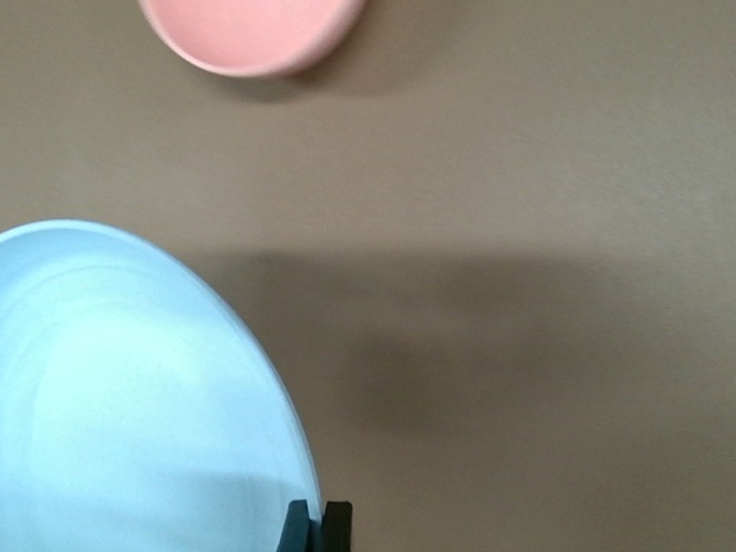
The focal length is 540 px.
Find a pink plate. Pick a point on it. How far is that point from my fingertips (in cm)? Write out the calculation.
Where the fingertips would meet: pixel (320, 530), depth ≈ 16.4 cm
Pink plate: pixel (233, 38), depth ≈ 31.4 cm
Forward = object depth - fingertip depth = 31.4 - 16.4 = 15.0 cm
Right of the fingertips ≈ -6.1 cm
Down from the fingertips ≈ -23.5 cm
Straight-line distance = √(forward² + right² + down²) = √(15.0² + (-6.1)² + (-23.5)²) = 28.5 cm
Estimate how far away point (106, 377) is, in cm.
18.2
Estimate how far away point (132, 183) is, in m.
0.377
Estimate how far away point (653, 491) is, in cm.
29.1
